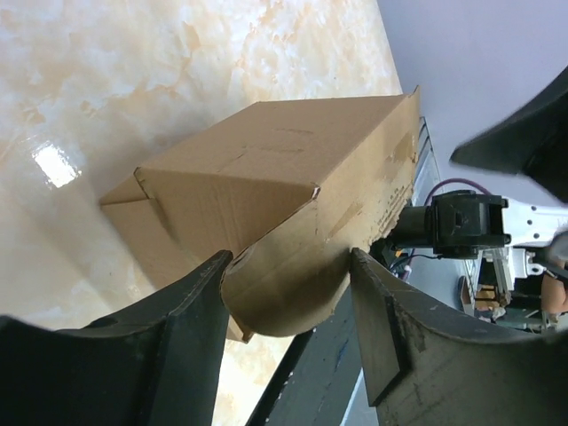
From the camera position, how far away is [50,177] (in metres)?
0.187

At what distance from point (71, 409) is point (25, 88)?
194mm

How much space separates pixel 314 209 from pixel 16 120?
0.167 metres

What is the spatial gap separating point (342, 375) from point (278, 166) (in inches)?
13.61

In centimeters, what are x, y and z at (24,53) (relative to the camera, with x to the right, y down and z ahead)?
(-13.9, -8.4, 18.0)

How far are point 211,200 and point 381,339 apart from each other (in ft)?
0.285

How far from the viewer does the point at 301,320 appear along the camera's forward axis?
0.420 ft

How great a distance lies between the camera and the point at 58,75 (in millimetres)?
192

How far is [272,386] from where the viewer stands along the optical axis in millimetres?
320

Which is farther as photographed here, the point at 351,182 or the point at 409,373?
the point at 351,182

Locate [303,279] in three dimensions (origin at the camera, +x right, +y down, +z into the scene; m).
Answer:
(0.005, 0.023, 0.120)

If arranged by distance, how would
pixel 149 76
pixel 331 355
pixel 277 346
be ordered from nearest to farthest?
pixel 149 76 → pixel 277 346 → pixel 331 355

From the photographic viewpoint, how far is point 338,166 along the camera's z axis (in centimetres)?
12.5

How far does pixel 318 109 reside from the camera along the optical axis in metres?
0.195

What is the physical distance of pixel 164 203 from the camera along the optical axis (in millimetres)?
169

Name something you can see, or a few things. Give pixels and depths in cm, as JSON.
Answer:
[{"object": "paper box", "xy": [284, 169], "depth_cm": 13.0}]

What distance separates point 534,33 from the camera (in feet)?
1.765

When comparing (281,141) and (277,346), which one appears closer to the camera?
(281,141)
